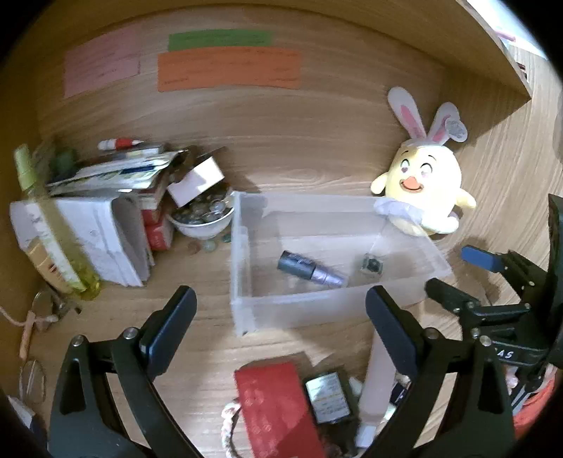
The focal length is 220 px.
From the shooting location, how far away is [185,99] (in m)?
0.25

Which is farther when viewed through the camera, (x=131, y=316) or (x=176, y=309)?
(x=131, y=316)

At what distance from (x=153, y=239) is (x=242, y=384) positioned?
0.698ft

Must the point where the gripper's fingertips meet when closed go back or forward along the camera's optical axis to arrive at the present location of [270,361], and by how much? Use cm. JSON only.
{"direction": "forward", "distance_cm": 6.0}

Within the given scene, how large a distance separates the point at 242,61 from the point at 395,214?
0.33 meters

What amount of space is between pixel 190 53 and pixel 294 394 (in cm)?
40.8

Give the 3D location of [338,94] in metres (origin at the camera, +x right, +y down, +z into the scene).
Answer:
(0.093, -0.216, 0.295)

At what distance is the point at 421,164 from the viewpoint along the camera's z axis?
295 mm

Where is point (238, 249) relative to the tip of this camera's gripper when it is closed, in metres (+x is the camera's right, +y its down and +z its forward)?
(-0.041, -0.014, 0.076)

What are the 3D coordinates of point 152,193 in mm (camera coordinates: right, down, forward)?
(-154, -41, 224)

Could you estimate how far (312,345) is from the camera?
20.8cm

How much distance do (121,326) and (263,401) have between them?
0.19 metres

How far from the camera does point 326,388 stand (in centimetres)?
14.1

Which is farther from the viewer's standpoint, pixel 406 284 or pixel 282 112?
pixel 282 112

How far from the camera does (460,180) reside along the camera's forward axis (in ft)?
0.90

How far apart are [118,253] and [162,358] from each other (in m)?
0.18

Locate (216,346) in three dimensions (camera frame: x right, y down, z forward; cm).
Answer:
(-6.8, 12.5, 19.6)

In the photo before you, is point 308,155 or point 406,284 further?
point 308,155

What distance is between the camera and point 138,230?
22.2 centimetres

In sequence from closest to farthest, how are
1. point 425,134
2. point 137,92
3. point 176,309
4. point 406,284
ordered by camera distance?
point 176,309, point 406,284, point 137,92, point 425,134

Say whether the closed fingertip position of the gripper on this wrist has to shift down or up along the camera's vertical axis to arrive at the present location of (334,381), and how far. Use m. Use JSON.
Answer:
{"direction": "down", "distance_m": 0.094}

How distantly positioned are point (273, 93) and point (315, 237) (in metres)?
0.23

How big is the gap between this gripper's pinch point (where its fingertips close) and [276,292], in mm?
135

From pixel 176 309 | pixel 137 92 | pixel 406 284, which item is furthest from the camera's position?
pixel 137 92

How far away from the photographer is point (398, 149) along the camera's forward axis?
358 mm

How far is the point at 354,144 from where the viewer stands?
1.185 ft

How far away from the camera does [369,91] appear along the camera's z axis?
0.30 m
